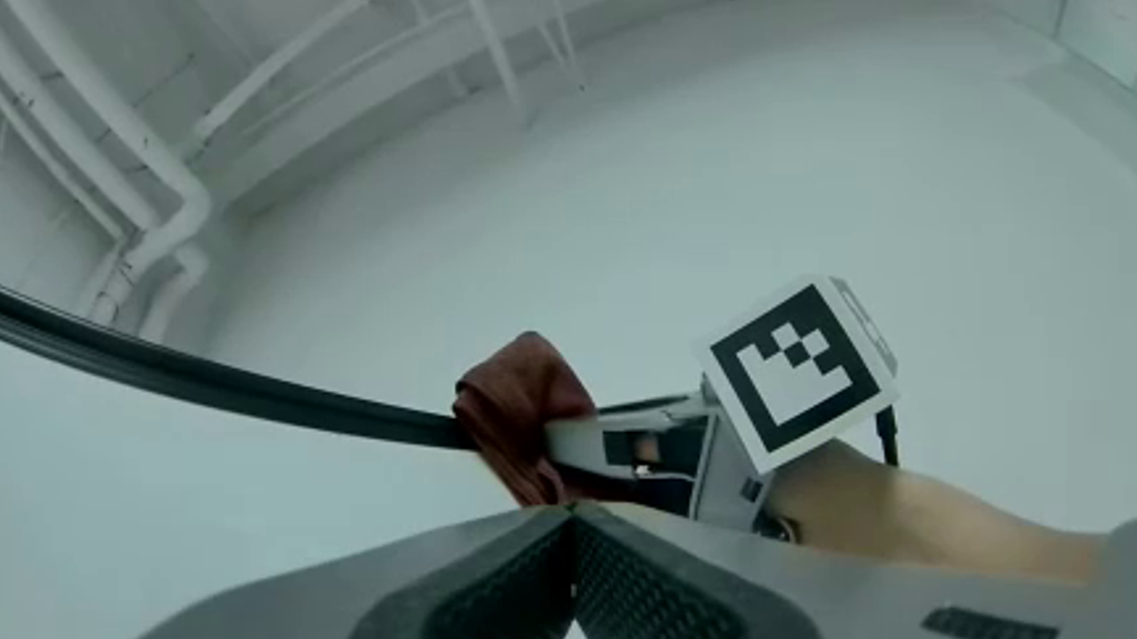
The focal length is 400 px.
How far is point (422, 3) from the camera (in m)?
1.392
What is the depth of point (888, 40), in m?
1.077
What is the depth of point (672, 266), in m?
0.841
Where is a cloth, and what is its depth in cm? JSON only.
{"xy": [522, 387], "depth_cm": 25.2}
